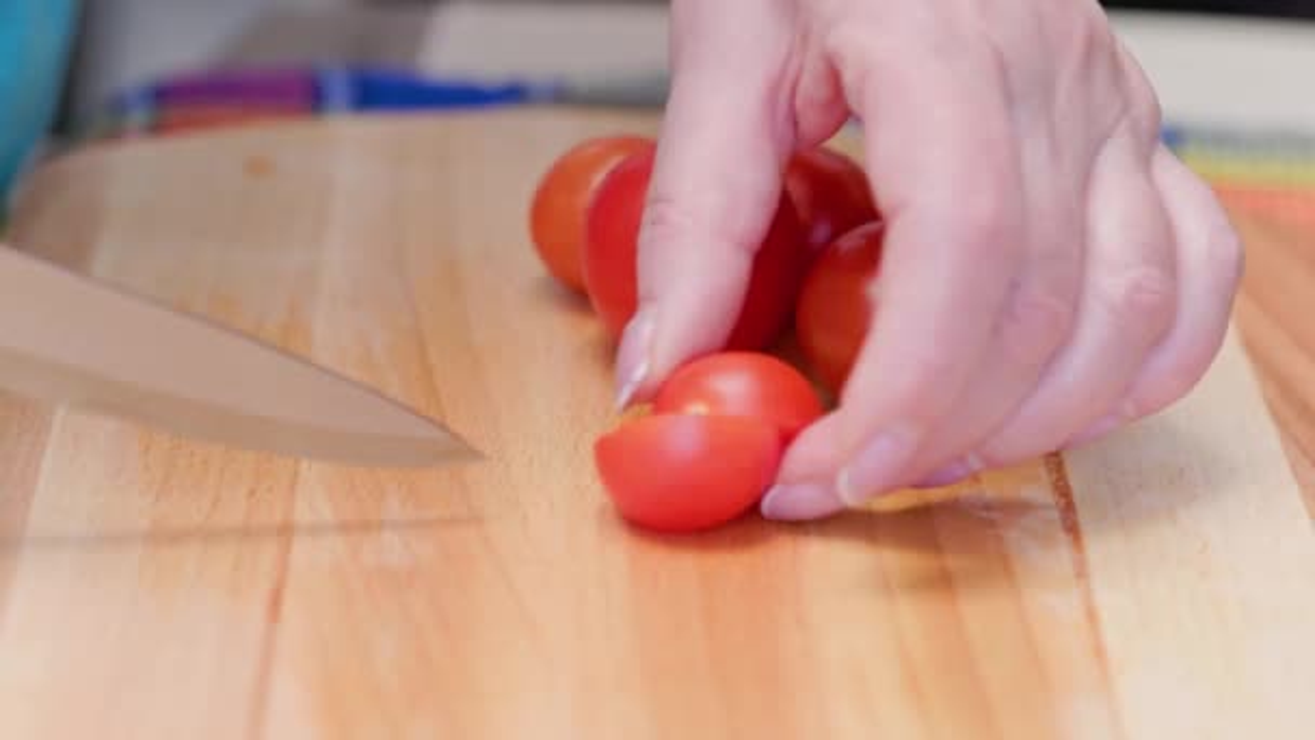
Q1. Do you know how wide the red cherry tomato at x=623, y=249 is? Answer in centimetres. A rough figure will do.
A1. approximately 4 cm

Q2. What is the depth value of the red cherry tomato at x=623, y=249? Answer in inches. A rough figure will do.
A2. approximately 18 in

